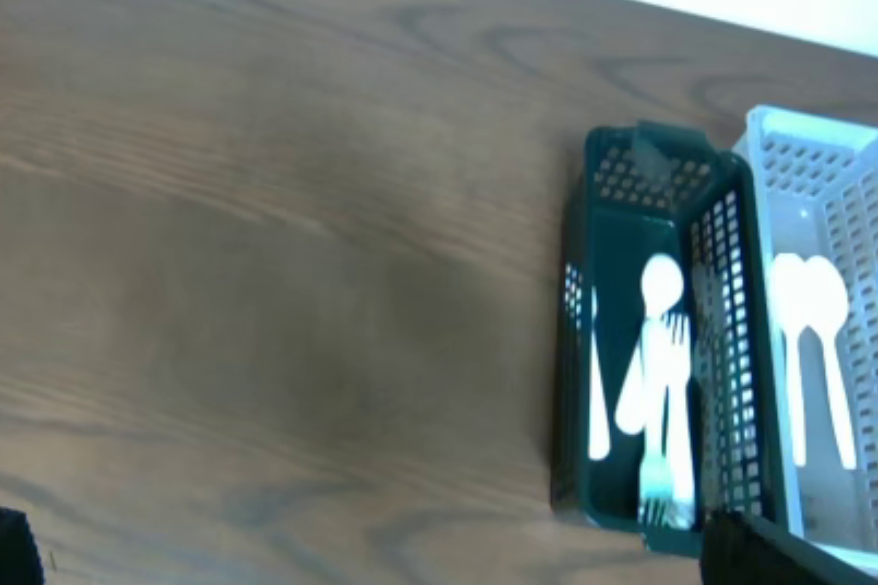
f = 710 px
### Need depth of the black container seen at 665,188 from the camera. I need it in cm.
56.2

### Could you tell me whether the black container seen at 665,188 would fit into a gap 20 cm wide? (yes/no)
Yes

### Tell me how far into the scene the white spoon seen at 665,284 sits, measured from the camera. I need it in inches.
22.1

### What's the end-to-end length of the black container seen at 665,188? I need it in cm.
30.1

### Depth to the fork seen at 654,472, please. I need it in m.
0.494

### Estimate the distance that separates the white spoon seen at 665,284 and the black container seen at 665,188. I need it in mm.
76

